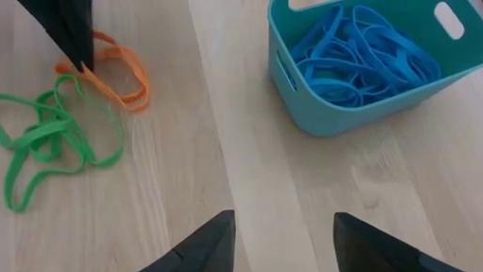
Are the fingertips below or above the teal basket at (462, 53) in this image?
below
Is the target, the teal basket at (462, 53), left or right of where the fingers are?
right
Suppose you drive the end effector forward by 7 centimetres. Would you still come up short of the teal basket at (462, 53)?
yes
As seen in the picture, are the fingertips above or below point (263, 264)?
above
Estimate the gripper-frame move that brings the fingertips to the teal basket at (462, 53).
right: 14.9 centimetres / up: 5.9 centimetres / forward: 15.7 centimetres
